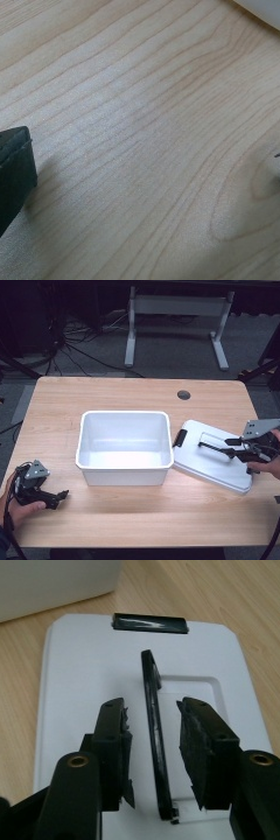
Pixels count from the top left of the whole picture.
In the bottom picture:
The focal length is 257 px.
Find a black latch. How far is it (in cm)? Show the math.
Position in the image: (149, 624)
Edges: (113, 621), (186, 626)
Span in pixels = √((186 − 113)² + (626 − 621)²) = 73 px
Real span ≈ 6.7 cm
Depth = focal length × real span / span in pixels = 257 × 6.7 / 73 = 23.6 cm
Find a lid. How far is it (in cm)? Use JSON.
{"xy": [82, 660], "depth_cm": 20.2}
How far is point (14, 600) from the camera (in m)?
0.213
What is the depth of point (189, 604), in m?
0.288
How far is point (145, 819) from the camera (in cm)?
16.3
